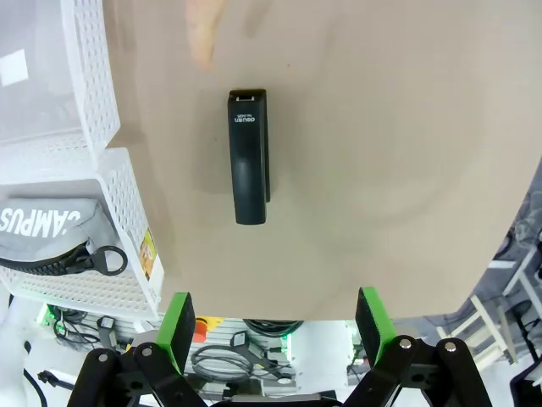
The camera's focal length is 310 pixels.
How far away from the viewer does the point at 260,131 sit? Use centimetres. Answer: Approx. 24.3 cm
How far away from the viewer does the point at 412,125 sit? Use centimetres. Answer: Approx. 27.3 cm
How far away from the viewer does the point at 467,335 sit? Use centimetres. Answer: Approx. 206.6 cm
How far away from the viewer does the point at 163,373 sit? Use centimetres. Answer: Approx. 9.3 cm
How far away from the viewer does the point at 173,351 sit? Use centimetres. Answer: Approx. 11.3 cm
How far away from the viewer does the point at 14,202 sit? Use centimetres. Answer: Approx. 31.8 cm
